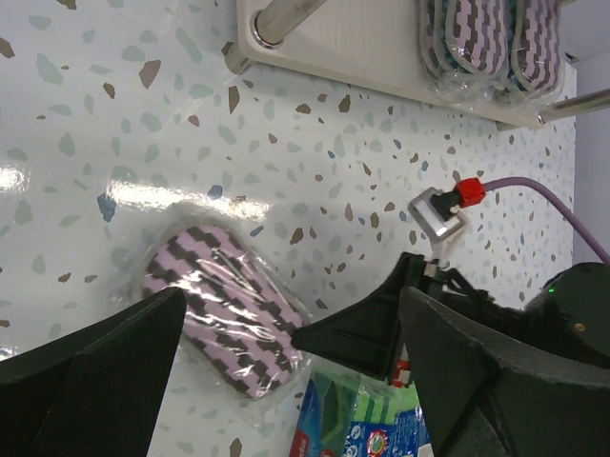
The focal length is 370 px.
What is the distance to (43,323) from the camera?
0.861 ft

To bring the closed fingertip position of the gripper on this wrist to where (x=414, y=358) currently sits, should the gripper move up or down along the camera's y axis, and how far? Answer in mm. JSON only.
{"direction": "down", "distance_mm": 19}

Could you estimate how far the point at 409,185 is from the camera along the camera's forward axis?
480 mm

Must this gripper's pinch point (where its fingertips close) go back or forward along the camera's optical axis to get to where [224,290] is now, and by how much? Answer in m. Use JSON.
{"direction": "forward", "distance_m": 0.130}

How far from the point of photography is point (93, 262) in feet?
0.92

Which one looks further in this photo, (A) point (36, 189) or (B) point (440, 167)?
(B) point (440, 167)

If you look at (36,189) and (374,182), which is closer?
(36,189)

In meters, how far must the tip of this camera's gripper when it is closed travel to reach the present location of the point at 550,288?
0.16

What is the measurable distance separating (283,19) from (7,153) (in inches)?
8.42

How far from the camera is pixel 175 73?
316 mm

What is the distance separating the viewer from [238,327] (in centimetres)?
28.3

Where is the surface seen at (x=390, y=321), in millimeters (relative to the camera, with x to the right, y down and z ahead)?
(61, 70, 288)

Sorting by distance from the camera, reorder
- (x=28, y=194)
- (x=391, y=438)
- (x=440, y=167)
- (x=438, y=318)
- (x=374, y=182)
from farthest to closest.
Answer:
(x=440, y=167) → (x=374, y=182) → (x=391, y=438) → (x=28, y=194) → (x=438, y=318)

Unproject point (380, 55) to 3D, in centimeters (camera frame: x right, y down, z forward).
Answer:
(6.9, -17.3, 36.3)

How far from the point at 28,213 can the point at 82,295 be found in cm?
6.9

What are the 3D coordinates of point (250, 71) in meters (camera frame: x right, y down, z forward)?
(-0.059, -0.154, 0.356)

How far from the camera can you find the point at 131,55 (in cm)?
29.7

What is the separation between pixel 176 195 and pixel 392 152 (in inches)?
10.62

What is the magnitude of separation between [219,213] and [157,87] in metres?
0.12

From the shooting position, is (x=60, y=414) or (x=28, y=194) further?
(x=28, y=194)

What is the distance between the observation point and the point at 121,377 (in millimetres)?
98

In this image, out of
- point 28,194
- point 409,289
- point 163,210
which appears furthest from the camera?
point 163,210

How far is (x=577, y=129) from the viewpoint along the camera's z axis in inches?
31.09

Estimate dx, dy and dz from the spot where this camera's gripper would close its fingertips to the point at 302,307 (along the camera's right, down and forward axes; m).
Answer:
(-0.001, 0.054, 0.237)

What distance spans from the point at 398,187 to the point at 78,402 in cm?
43.2

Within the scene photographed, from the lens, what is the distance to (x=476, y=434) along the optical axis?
82mm

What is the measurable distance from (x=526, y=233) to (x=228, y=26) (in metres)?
0.58
